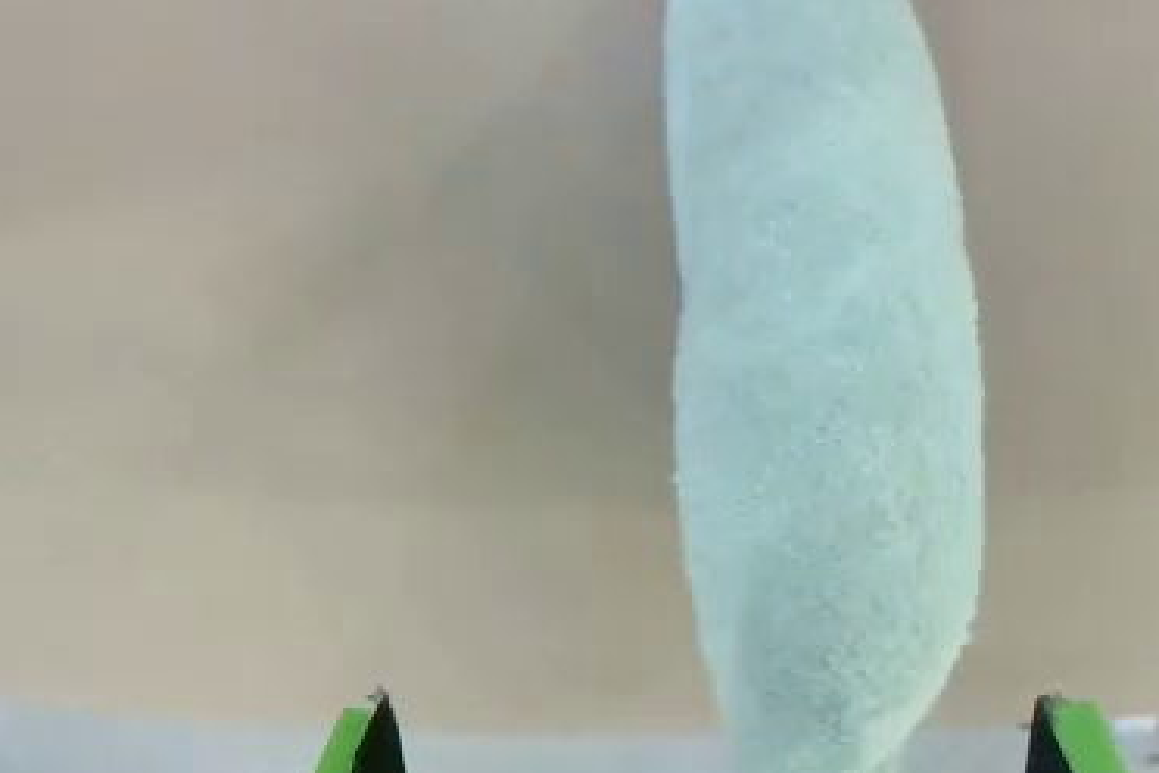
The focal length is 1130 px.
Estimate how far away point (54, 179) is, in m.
0.355
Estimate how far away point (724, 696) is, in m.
0.194
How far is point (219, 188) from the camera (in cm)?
35.2
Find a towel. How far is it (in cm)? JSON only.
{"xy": [824, 400], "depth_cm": 21.5}
